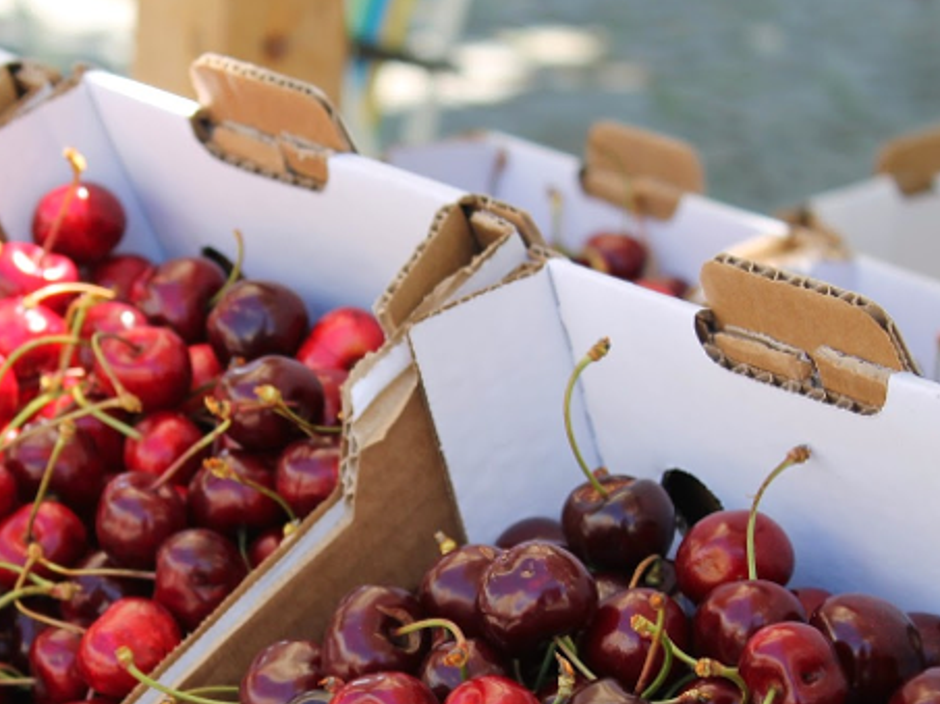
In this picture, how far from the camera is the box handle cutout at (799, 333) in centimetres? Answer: roughly 56.4 centimeters
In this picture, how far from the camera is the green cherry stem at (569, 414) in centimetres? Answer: roughly 60.6 centimeters
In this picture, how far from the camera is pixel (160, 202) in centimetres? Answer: roughly 76.0 centimeters
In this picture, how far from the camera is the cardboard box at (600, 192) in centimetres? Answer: roughly 87.8 centimeters
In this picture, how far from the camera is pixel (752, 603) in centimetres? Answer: roughly 53.7 centimeters
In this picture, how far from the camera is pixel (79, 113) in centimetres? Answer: roughly 75.6 centimeters
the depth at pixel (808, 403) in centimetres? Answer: roughly 56.5 centimeters
